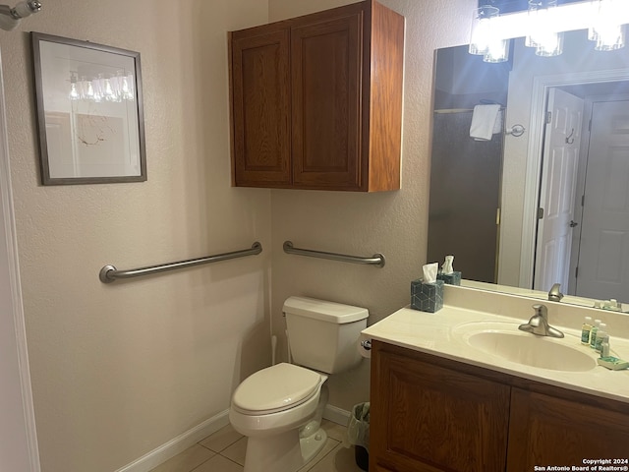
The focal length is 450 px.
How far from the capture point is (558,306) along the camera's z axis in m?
1.79

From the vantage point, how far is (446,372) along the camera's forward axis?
1.56 meters

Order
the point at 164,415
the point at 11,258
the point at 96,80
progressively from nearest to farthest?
the point at 11,258 < the point at 96,80 < the point at 164,415

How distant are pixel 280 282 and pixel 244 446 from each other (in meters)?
0.91

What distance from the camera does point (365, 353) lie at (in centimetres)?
197

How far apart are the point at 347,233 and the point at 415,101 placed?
734 mm

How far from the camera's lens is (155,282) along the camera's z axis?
212cm

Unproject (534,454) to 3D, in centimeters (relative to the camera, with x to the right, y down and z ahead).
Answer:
(68, 68, 141)

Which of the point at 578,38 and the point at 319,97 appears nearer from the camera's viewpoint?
the point at 578,38

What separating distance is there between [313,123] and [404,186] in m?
0.53

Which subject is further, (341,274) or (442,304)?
(341,274)

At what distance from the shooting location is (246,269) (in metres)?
2.59

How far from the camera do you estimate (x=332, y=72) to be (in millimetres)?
1984

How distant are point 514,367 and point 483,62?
1.23m

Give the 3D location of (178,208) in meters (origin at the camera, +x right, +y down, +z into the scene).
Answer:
(-0.66, -0.13, 2.20)

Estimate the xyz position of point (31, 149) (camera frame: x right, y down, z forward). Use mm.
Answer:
(-1039, -316, 1664)

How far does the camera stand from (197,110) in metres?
2.24

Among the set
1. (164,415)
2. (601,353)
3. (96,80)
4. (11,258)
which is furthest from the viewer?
(164,415)

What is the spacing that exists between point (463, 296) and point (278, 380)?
3.02 ft

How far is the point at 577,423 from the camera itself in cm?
133

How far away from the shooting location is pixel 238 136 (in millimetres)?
2379

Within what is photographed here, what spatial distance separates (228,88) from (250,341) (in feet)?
4.68

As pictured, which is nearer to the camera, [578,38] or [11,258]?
[11,258]
